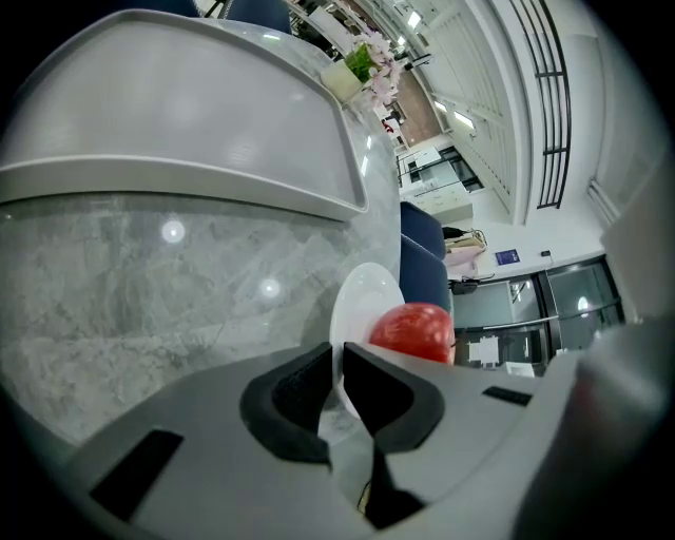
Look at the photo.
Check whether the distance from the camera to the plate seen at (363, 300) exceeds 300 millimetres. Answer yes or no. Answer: no
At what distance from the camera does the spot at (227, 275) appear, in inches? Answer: roughly 3.7 inches
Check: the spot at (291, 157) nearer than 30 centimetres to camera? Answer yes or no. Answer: yes
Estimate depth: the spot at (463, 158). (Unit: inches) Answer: roughly 163.7 inches
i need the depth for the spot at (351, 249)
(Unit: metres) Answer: roughly 0.213 metres
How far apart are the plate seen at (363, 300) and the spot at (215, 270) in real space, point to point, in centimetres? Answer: roughly 12.1 centimetres
